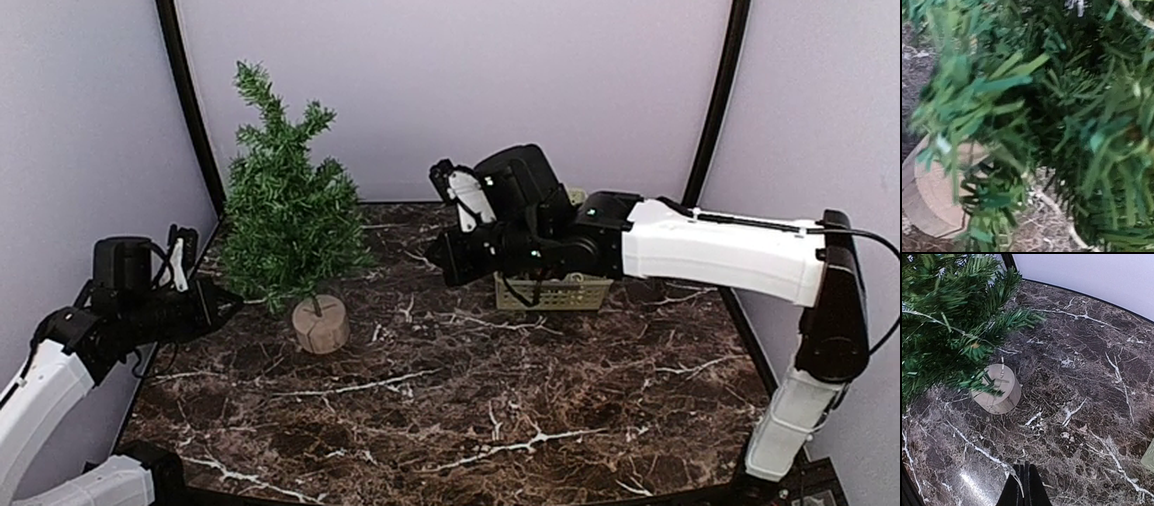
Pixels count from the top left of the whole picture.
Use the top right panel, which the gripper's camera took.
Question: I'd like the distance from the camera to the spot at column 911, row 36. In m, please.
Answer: 0.35 meters.

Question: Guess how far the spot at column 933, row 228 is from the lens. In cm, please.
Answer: 25 centimeters.

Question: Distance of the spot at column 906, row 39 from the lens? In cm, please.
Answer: 34 centimeters.

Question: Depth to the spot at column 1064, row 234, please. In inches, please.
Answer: 14 inches.

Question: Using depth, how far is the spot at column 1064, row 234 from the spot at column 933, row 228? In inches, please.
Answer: 7 inches.

